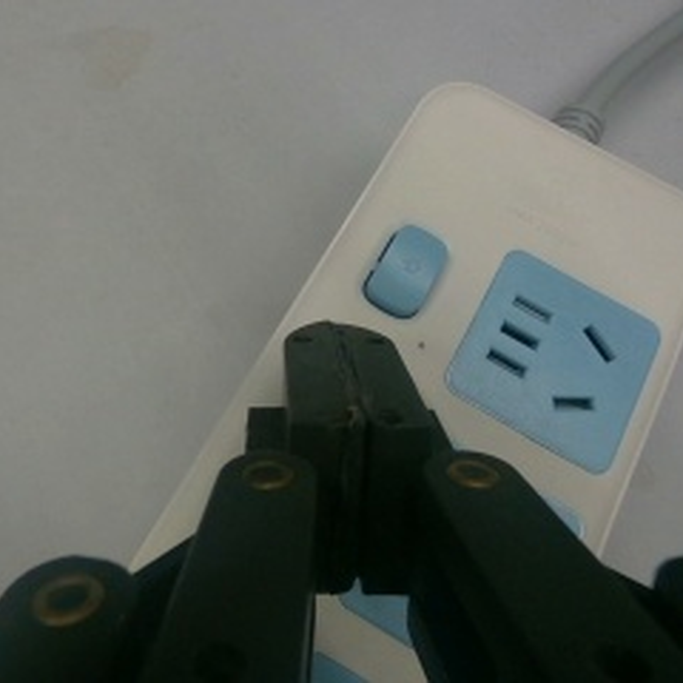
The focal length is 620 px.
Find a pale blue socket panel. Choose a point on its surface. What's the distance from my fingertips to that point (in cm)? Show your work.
Where the fingertips would meet: pixel (326, 376), depth ≈ 11.2 cm
Pale blue socket panel: pixel (556, 359), depth ≈ 11.6 cm
Forward = object depth − fingertip depth = 11.6 − 11.2 = 0.4 cm
Right of the fingertips ≈ 4.4 cm
Down from the fingertips ≈ -0.3 cm
Total distance = √(forward² + right² + down²) = √(0.4² + 4.4² + (-0.3)²) = 4.4 cm
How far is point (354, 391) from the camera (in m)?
0.081
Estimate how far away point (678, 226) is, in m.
0.127
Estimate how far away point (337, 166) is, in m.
0.159
